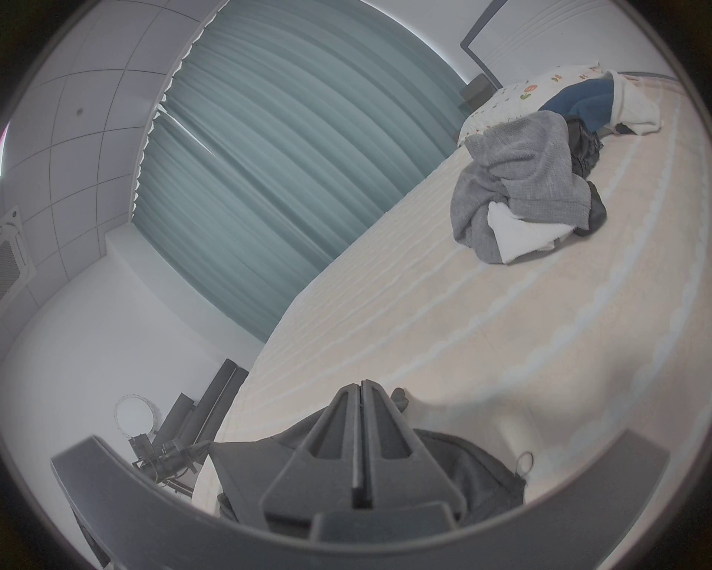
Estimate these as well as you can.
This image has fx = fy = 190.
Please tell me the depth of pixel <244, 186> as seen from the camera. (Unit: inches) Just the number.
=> 52.4
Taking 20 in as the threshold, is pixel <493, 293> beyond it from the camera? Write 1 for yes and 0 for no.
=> 0
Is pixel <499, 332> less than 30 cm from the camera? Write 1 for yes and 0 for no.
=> 1
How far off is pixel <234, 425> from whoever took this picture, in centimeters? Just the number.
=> 55.3
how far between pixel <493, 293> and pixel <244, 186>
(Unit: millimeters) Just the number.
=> 1746
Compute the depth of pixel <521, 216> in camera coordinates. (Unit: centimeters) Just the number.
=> 16.8
